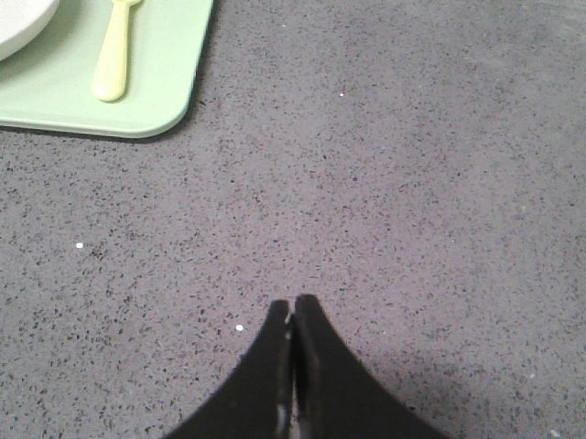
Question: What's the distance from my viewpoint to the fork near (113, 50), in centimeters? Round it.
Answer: Around 35 cm

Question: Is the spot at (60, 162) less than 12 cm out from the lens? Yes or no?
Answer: No

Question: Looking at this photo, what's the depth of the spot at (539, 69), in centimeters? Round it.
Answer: Around 38 cm

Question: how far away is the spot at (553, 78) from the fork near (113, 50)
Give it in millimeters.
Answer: Around 354 mm

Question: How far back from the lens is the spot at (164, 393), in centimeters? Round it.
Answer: Around 23 cm

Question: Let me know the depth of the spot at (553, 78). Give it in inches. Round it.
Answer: Around 15 in

